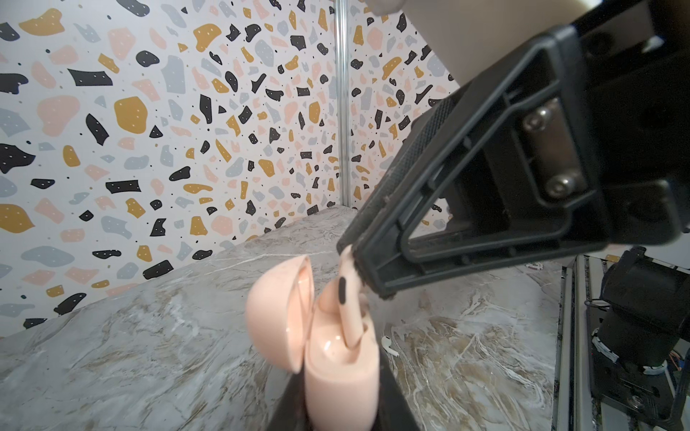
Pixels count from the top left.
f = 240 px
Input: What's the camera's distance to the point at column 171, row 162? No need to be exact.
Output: around 22 inches
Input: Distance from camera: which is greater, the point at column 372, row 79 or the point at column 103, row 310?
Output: the point at column 372, row 79
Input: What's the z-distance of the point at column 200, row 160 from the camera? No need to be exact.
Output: around 24 inches
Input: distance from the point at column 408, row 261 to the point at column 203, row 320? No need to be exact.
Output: around 19 inches
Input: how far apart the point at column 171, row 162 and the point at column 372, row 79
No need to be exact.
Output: around 26 inches
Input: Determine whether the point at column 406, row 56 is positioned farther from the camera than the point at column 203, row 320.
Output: yes
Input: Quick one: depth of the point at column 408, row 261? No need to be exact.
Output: around 3 inches
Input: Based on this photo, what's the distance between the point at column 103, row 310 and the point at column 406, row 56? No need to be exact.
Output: around 38 inches
